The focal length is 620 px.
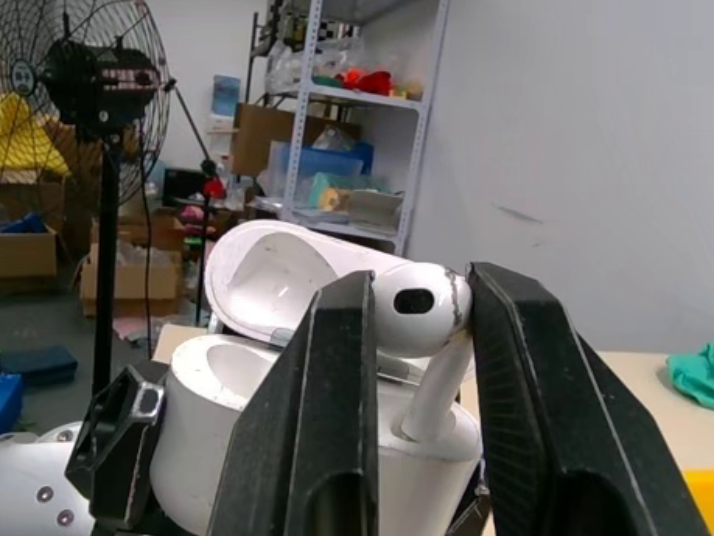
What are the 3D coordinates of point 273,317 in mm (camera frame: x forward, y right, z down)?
(142, -19, 11)

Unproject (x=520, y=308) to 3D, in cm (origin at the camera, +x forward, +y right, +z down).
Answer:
(7.5, 2.0, 0.5)

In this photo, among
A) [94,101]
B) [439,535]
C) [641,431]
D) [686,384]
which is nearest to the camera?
[641,431]

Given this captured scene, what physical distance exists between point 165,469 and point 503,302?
93 millimetres

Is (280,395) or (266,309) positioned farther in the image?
(266,309)

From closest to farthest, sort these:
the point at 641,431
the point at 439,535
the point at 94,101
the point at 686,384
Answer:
the point at 641,431, the point at 439,535, the point at 686,384, the point at 94,101

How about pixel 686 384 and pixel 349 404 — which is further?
pixel 686 384

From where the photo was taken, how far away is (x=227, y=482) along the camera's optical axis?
64 mm

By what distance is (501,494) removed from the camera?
7.2 cm

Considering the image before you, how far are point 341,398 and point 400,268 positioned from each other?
0.035 metres

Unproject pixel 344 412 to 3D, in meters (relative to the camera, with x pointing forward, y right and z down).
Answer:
(0.063, -0.001, 0.015)

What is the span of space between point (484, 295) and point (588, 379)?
0.024 m

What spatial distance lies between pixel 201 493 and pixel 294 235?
0.058 meters

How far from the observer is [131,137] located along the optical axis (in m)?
1.156

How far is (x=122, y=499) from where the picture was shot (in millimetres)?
181

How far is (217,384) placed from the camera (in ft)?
0.417

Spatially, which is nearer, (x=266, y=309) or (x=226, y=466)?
(x=226, y=466)

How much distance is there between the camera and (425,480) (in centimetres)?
10.7

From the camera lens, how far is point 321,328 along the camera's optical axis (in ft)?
0.246

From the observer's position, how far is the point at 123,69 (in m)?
1.056

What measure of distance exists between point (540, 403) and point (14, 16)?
123.1 centimetres

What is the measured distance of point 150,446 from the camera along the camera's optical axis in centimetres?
16.0
